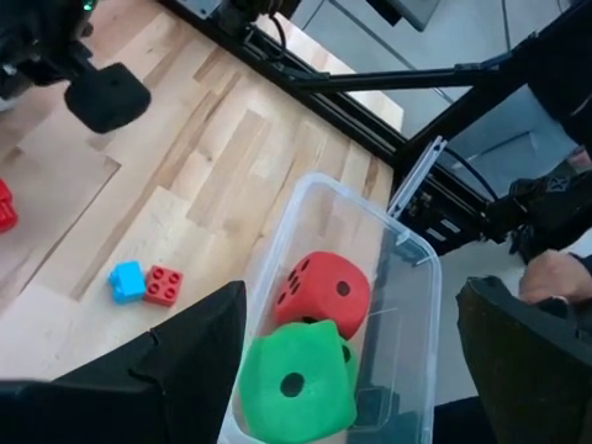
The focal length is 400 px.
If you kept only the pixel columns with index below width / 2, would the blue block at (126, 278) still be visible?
yes
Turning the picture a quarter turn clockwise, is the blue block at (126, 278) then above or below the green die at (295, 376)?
above
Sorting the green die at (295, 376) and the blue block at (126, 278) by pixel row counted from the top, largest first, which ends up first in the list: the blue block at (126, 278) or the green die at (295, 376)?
the green die
